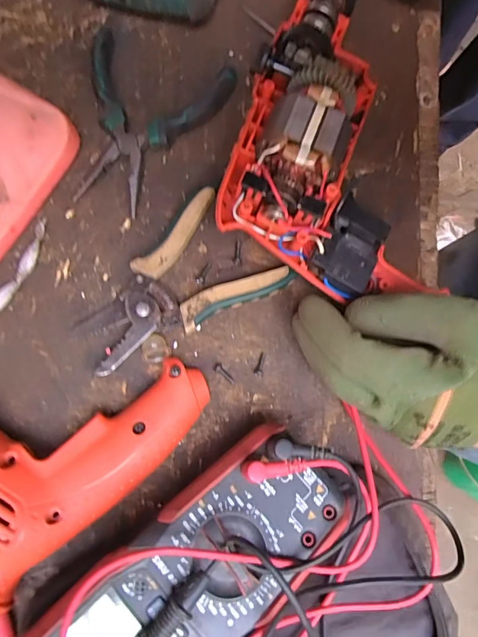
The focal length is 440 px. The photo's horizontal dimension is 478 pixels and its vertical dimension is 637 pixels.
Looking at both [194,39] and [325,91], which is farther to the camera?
[194,39]

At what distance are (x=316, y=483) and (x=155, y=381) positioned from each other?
0.123 m

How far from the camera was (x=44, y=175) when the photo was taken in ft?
1.026

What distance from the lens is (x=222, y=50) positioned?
36.9 centimetres

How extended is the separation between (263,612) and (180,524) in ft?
0.208

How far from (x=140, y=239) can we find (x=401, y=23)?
0.301 meters

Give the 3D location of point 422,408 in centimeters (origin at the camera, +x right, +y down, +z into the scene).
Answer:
(9.7, 4.8, 23.0)

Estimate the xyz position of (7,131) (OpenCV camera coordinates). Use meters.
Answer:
(-0.159, -0.129, 0.300)

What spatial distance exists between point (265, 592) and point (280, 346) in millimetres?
149

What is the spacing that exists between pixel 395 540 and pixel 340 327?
14.3cm

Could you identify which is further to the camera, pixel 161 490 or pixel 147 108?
pixel 147 108

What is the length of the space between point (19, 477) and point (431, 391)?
233 mm

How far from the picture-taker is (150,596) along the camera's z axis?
8.92 inches

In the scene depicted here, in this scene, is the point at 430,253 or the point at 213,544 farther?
the point at 430,253

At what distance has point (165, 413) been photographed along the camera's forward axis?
277mm

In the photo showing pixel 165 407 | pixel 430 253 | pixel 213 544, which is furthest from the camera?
pixel 430 253

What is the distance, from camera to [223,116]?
1.155 ft

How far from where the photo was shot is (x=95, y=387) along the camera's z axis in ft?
0.971

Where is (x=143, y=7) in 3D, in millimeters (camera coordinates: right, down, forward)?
(-77, -252, 353)

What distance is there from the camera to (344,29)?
0.336m

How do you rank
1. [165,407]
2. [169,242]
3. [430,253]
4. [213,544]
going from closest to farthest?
[213,544], [165,407], [169,242], [430,253]

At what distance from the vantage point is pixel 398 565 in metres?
0.271

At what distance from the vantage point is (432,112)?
0.378 meters
